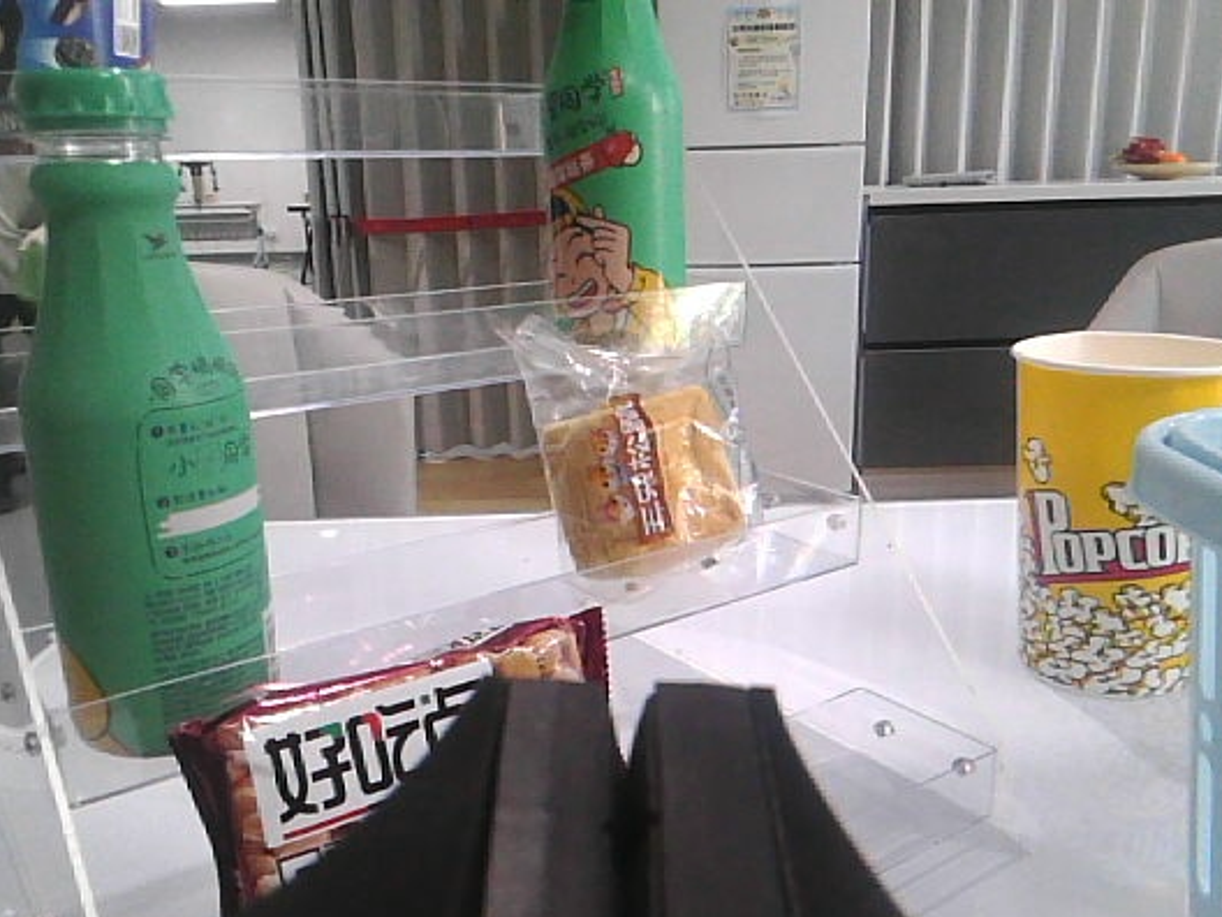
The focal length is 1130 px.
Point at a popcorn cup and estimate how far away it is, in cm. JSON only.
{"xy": [1125, 533], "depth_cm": 56.7}
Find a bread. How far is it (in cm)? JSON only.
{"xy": [639, 475], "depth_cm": 46.7}
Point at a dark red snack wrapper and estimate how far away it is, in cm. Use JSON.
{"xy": [373, 742], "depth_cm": 34.2}
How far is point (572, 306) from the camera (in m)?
0.520
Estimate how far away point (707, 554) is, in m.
0.488
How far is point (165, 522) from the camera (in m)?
0.340
